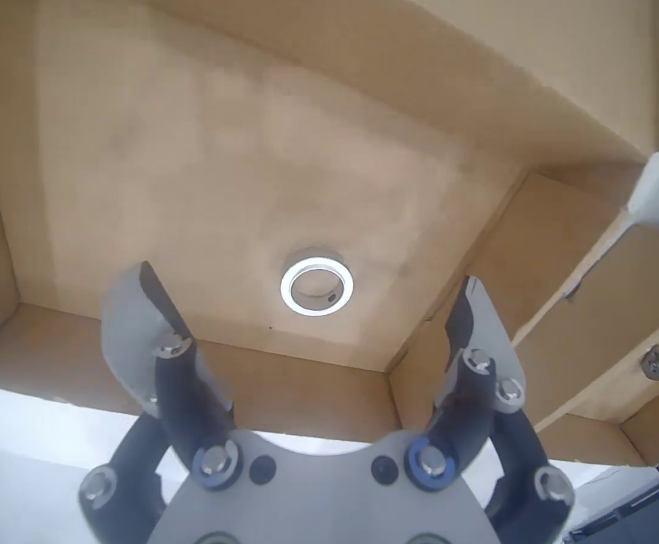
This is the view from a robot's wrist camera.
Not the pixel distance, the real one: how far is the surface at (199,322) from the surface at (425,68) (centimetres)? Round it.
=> 21 centimetres or so.
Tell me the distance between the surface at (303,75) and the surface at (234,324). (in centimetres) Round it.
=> About 17 centimetres, straight-line.
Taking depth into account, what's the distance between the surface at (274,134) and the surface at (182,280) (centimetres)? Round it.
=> Around 12 centimetres, point to point.
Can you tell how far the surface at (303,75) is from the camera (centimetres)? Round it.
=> 14 centimetres or so.
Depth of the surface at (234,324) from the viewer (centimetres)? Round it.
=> Roughly 22 centimetres from the viewpoint.
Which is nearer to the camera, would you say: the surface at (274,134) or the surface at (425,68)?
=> That's the surface at (425,68).
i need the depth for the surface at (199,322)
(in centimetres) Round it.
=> Roughly 22 centimetres.
